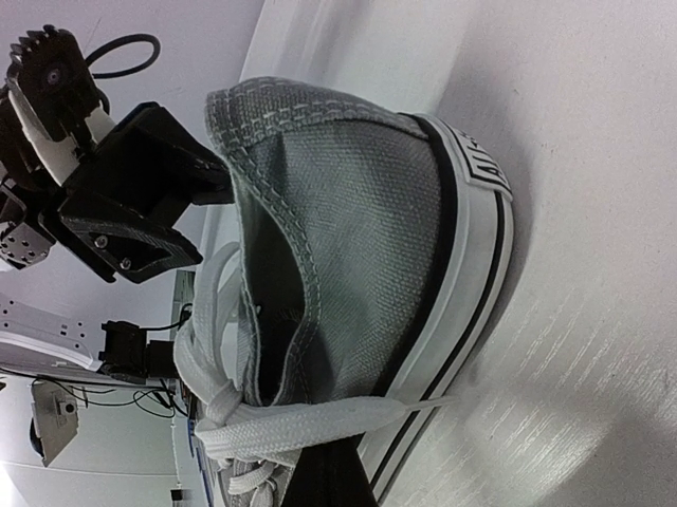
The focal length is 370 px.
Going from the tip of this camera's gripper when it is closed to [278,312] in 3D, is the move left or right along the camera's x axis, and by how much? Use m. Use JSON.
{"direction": "left", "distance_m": 0.018}

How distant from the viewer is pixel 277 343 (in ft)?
0.364

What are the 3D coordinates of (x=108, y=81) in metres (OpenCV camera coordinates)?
(-0.349, -0.271, 0.456)

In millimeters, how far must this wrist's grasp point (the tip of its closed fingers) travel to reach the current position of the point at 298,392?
20

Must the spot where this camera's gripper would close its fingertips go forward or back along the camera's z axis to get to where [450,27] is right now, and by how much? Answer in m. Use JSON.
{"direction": "forward", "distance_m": 0.021}

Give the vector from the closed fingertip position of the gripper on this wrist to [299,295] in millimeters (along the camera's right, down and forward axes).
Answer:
(-11, -39, 11)

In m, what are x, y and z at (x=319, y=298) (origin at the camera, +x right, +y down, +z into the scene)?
(-0.003, 0.012, 0.098)

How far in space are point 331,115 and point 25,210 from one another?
273 mm

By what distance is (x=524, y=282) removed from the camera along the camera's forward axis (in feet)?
0.279

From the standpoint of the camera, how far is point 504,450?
81 mm

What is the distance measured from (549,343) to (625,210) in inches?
1.43

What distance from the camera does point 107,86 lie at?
459 mm

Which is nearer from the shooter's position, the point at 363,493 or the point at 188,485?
the point at 363,493

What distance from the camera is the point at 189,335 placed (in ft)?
0.385

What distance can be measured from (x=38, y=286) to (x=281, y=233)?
75.2 centimetres

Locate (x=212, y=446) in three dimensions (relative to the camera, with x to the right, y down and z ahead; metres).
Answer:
(-0.035, 0.057, 0.095)

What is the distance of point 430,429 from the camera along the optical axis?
0.107 metres

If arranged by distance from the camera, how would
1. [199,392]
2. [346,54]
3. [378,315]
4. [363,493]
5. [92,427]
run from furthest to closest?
[92,427], [346,54], [199,392], [378,315], [363,493]

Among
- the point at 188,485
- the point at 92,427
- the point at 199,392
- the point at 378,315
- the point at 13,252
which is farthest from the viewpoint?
the point at 92,427

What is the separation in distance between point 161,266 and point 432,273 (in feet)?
0.486

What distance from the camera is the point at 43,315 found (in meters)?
0.402

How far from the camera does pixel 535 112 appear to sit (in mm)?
84

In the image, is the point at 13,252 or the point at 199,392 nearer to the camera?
the point at 199,392

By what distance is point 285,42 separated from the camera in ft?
1.043

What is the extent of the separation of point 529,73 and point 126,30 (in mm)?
591

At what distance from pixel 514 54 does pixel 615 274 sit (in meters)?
0.070
